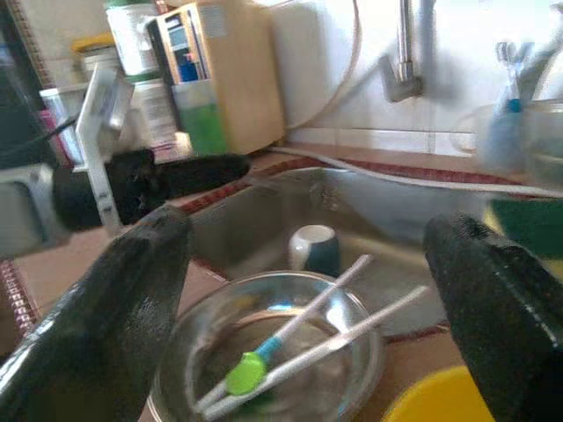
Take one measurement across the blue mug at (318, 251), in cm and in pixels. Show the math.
True size ≈ 7.8 cm
Endpoints: (288, 251), (339, 251)
Apparent size = 339 − 288 = 51 px
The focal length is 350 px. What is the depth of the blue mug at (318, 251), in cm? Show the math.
Distance from the camera = focal length × true size ÷ apparent size = 350 × 7.8 ÷ 51 = 53.5 cm
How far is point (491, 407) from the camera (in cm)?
7.1
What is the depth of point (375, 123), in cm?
62.7
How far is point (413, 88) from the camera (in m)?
0.520
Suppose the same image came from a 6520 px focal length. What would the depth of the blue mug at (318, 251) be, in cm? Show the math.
Distance from the camera = focal length × true size ÷ apparent size = 6520 × 7.8 ÷ 51 = 997.2 cm
